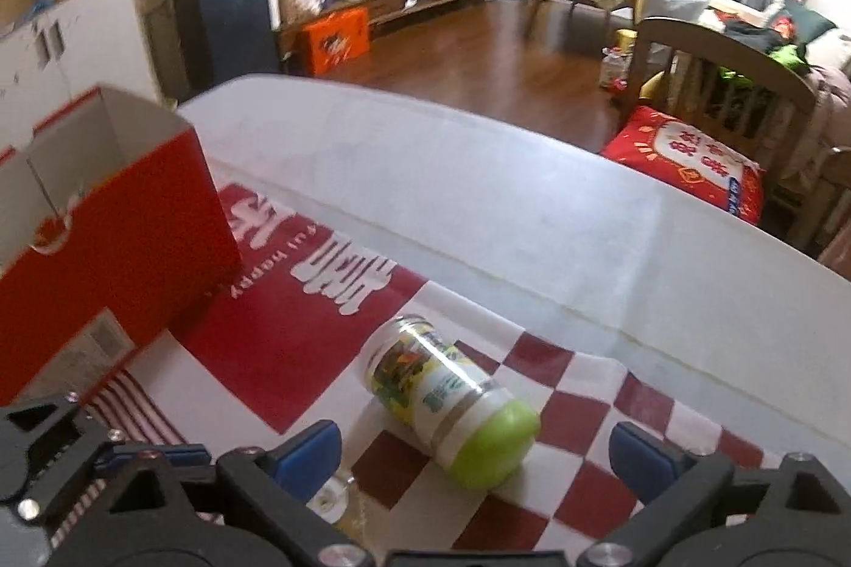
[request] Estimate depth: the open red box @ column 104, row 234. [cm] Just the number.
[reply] 18.0
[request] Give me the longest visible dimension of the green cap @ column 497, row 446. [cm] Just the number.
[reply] 4.4
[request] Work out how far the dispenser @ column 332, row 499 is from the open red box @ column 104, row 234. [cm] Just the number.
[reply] 18.5
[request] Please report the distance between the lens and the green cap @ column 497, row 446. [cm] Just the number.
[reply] 17.6
